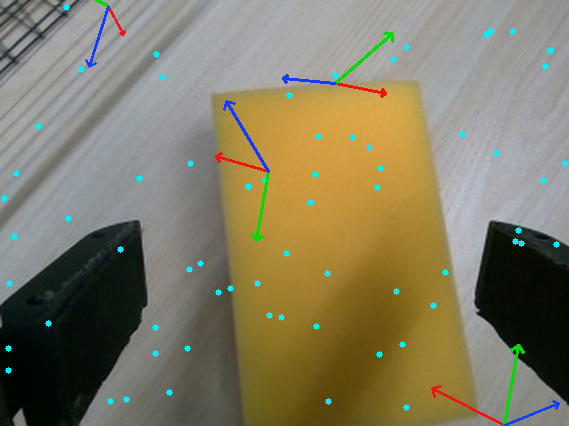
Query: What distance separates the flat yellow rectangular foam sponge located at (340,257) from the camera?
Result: I'd estimate 11.8 centimetres.
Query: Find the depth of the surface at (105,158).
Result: About 14.3 centimetres from the camera.
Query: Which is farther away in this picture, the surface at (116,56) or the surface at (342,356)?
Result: I'd go with the surface at (116,56).
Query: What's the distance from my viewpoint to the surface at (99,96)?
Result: Roughly 14.6 centimetres.
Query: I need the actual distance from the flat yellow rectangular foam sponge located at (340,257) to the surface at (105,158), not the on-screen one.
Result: It's about 9.4 centimetres.
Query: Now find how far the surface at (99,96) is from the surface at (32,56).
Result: Somewhere around 3.0 centimetres.
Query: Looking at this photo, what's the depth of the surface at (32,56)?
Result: The camera is 14.5 centimetres from the surface at (32,56).
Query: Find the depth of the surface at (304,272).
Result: Estimated at 11.6 centimetres.
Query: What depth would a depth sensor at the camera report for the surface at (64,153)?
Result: Its depth is about 14.1 centimetres.
